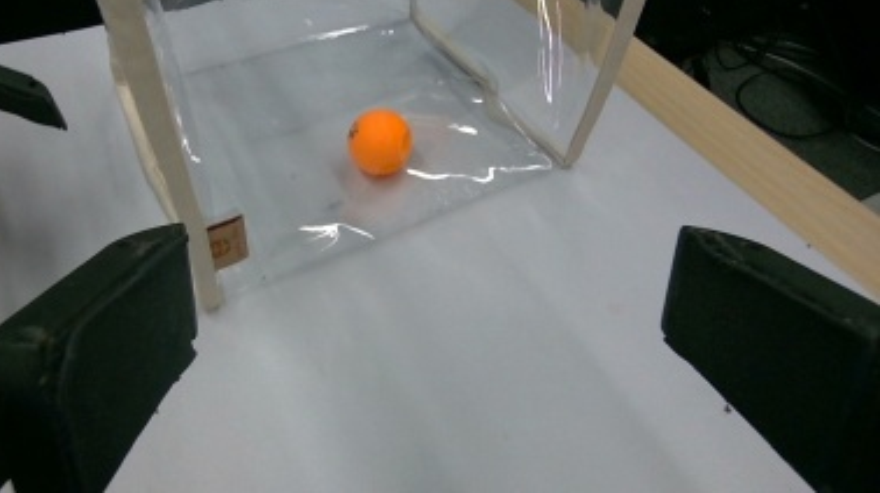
Checking: how far is the orange ball from my camera right now? Roughly is fine.
298 mm
Before the grasp: does the orange ball fit within a 89 mm grip aperture? Reply YES or NO.
YES
